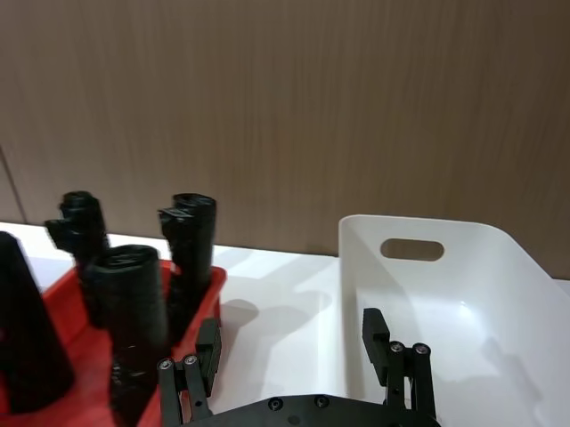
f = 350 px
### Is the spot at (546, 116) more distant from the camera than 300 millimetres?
yes

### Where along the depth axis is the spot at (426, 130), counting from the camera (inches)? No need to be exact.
18 inches

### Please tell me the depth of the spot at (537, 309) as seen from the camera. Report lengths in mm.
327 millimetres

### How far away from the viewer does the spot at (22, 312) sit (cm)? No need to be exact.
28 centimetres

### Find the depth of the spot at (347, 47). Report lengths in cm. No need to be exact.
44 centimetres

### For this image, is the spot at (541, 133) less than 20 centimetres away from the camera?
no

